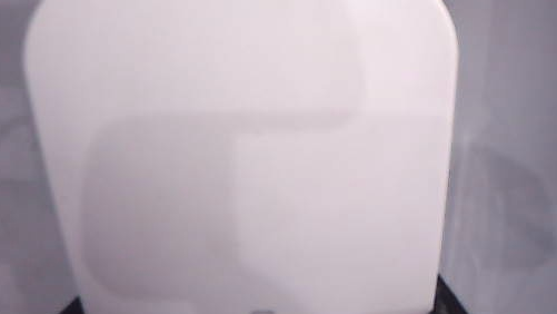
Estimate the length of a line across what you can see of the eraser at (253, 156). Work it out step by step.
True span ≈ 6.0 cm
Edge pixels: (42, 156), (449, 156)
Apparent span = 449 - 42 = 407 px
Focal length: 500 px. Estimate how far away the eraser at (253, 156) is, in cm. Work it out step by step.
Distance from the camera = focal length * true span / apparent span = 500 * 6.0 / 407 = 7.4 cm
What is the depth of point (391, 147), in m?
0.08
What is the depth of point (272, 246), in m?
0.08
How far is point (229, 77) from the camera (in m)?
0.07
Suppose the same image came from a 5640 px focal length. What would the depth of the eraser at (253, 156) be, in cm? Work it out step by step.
Distance from the camera = focal length * true span / apparent span = 5640 * 6.0 / 407 = 83.1 cm
